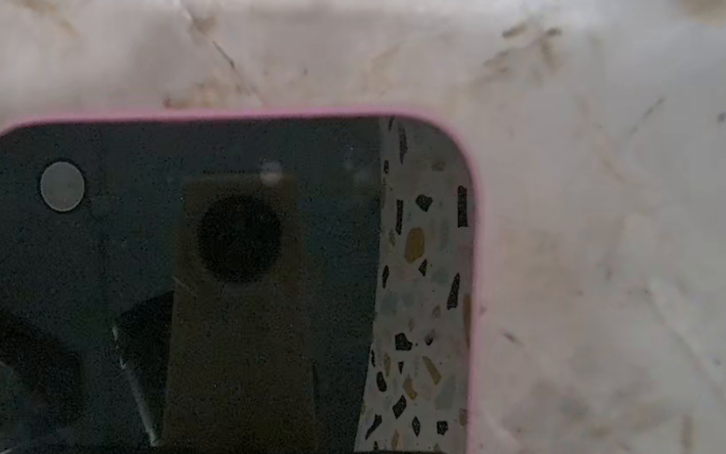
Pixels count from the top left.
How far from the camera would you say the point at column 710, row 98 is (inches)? 4.3 inches
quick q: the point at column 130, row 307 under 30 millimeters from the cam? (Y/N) N
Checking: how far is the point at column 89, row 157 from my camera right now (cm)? 7.7 centimeters
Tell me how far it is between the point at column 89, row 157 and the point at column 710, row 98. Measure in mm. 95 millimeters
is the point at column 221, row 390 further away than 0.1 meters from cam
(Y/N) N
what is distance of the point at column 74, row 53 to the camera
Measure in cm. 11.4 centimeters
